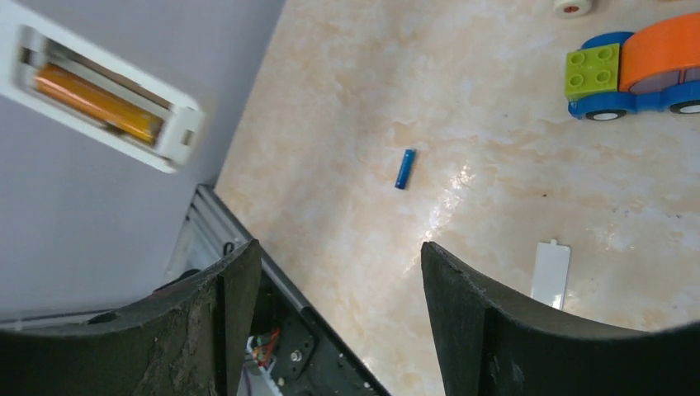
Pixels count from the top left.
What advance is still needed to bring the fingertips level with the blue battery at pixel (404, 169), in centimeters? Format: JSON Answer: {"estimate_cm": 19.0}
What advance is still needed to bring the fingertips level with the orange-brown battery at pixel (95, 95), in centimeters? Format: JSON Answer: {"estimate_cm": 2.9}
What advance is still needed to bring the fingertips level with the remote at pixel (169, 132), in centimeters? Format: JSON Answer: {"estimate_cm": 2.4}
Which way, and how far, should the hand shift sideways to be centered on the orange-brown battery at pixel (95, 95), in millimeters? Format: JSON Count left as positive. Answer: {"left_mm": 87}
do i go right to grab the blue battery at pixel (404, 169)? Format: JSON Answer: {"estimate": true}
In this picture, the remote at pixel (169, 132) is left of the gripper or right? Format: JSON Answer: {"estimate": "left"}
